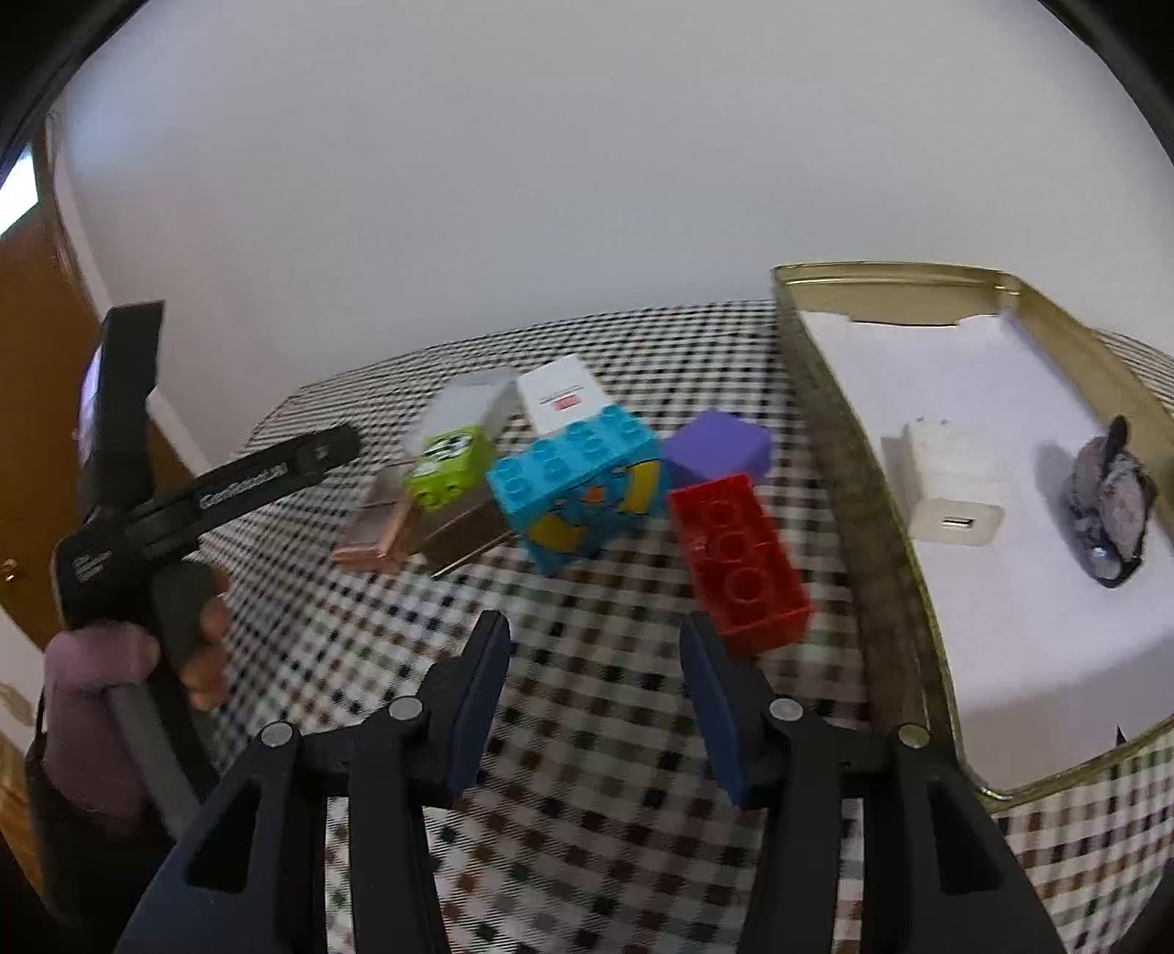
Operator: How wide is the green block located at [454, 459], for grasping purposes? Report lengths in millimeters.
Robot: Roughly 43mm.
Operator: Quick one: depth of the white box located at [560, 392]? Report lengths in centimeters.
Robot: I'd say 21.4cm.
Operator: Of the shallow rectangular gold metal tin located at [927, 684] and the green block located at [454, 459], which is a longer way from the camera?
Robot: The green block.
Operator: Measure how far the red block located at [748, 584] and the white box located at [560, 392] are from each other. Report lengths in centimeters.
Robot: Around 13.2cm.
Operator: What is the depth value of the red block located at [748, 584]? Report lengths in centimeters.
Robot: I'd estimate 12.3cm.
